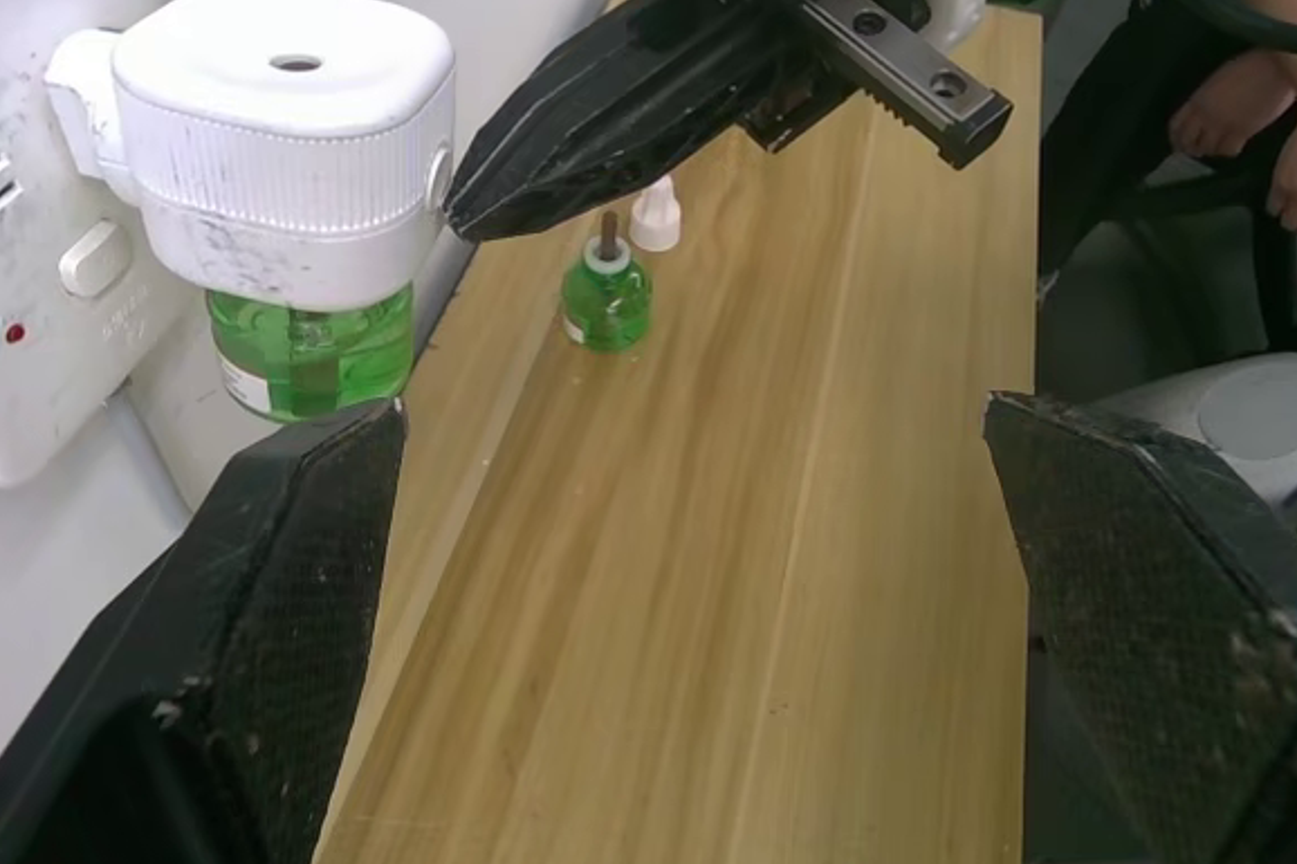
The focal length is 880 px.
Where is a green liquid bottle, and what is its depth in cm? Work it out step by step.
Pixel: (295, 362)
Opposite edges: (220, 357), (411, 351)
Apparent size = √((411 - 220)² + (357 - 351)²) = 191 px
Physical size ≈ 3.7 cm
Depth = focal length · physical size / apparent size = 880 · 3.7 / 191 = 17.0 cm
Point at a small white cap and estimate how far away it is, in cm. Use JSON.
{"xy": [654, 214], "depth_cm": 43.5}
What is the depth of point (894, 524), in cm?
36.9
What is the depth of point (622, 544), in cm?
36.7
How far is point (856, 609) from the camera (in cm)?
34.8
